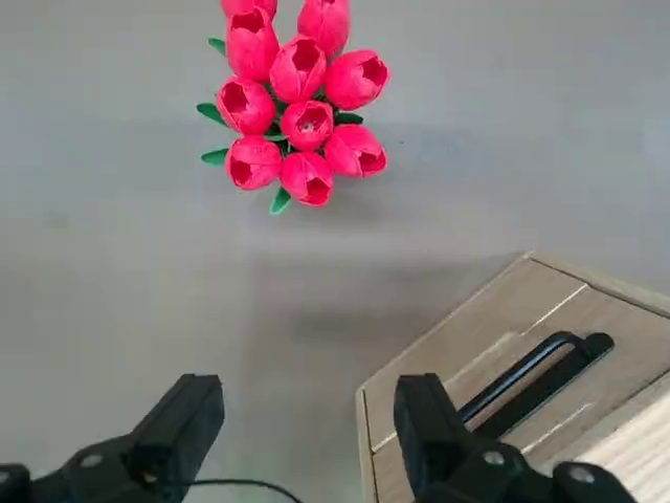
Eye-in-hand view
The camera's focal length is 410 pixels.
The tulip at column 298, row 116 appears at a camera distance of 0.239 m.
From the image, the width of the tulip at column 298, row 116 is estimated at 0.033 m.
